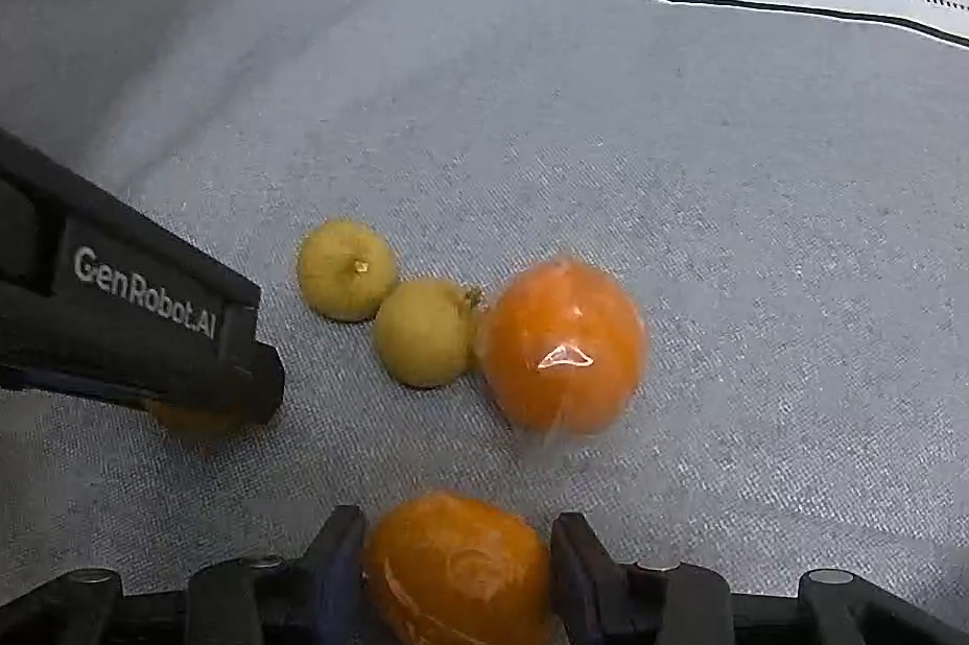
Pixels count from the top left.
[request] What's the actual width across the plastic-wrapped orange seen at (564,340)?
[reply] The plastic-wrapped orange seen at (564,340): about 38 mm.
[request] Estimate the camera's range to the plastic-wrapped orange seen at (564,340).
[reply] Looks like 166 mm.
